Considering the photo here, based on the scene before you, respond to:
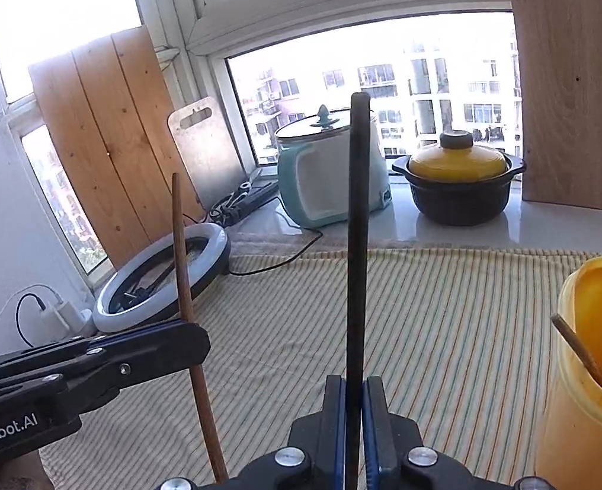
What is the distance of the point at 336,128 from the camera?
0.504 meters

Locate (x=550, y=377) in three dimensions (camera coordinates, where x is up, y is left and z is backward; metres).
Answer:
(-0.108, -0.211, -0.241)

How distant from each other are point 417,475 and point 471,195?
443 millimetres

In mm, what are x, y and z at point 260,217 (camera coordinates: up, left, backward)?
(52, 76, -677)

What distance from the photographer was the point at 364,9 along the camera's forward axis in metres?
0.525

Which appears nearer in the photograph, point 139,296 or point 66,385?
point 66,385

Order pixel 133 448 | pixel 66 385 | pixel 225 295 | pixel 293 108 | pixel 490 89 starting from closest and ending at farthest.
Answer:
1. pixel 66 385
2. pixel 133 448
3. pixel 225 295
4. pixel 490 89
5. pixel 293 108

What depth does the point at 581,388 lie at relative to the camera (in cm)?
10.8

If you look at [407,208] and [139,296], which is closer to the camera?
[139,296]

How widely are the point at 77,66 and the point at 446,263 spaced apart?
2.209 feet

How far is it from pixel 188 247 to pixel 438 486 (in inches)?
22.81

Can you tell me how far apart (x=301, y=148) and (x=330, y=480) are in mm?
476

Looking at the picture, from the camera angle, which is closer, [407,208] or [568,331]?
[568,331]

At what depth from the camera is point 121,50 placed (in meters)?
0.564

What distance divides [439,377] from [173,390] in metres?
0.274

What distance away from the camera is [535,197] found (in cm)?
48.8

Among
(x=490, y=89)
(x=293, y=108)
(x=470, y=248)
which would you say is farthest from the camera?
(x=293, y=108)

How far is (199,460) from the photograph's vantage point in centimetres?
27.5

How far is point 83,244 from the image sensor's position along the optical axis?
23.49 inches

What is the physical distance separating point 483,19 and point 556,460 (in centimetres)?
62.3

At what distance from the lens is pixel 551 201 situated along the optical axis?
0.475 meters

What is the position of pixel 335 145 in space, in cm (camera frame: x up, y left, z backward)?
(14.4, -4.7, -51.0)

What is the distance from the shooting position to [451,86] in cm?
57.6
